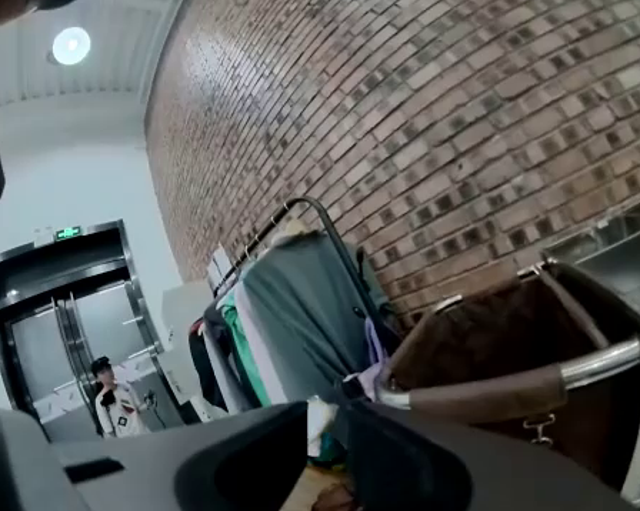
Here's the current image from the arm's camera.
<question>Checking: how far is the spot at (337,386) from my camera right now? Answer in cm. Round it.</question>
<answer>50 cm or so.</answer>
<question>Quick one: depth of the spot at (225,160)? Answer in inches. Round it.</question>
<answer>It's 53 in away.</answer>
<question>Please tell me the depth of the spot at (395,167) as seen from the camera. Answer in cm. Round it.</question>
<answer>Estimated at 67 cm.</answer>
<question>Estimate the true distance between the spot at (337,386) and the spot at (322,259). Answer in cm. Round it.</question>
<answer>About 37 cm apart.</answer>
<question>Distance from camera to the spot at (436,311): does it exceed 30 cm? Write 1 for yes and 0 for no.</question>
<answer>1</answer>
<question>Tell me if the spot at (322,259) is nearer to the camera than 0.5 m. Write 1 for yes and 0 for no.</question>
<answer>0</answer>
